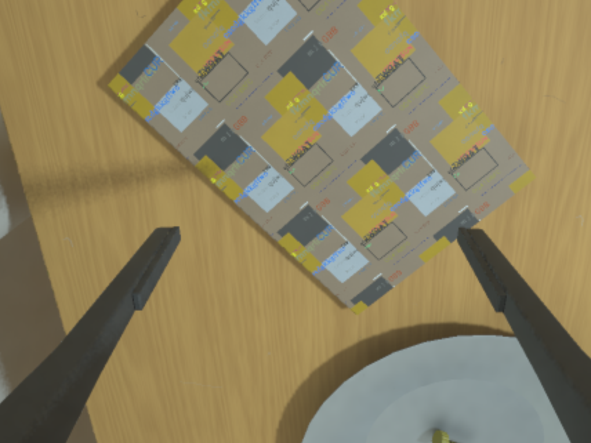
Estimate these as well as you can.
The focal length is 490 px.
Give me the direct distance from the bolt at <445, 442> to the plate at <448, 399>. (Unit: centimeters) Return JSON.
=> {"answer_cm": 3.0}
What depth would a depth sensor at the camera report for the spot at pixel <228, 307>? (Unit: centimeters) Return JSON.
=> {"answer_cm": 32.5}
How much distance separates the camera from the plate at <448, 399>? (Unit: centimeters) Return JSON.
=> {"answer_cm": 34.8}
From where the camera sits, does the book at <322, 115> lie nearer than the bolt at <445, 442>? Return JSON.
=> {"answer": true}
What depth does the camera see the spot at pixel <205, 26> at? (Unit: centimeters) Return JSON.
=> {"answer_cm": 24.4}
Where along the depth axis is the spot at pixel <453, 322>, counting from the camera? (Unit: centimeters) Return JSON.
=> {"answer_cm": 32.6}
